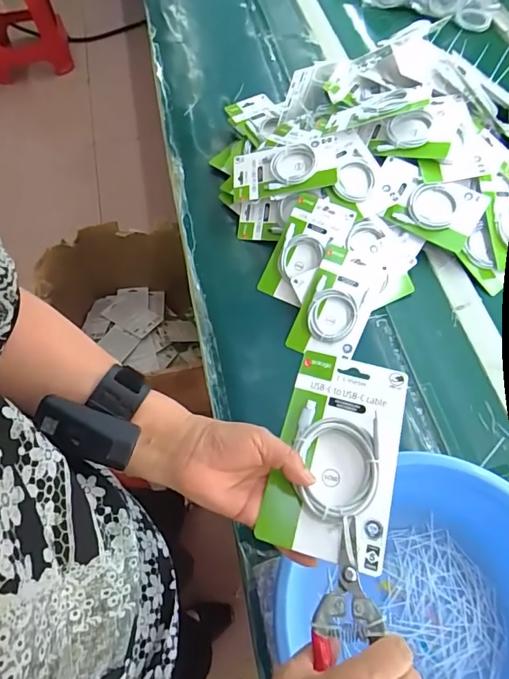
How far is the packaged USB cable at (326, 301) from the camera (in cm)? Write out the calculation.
Edge pixels: (347, 250), (302, 353)
Physical size ≈ 17.6 cm
Apparent size = √((347 − 302)² + (353 − 250)²) = 112 px
Focal length ≈ 460 px
Distance from the camera = focal length × physical size ÷ apparent size = 460 × 17.6 ÷ 112 = 72.3 cm
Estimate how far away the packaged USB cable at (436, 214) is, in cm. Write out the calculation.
Edge pixels: (403, 191), (475, 228)
Physical size ≈ 13.5 cm
Apparent size = √((475 − 403)² + (228 − 191)²) = 81 px
Distance from the camera = focal length × physical size ÷ apparent size = 460 × 13.5 ÷ 81 = 76.7 cm
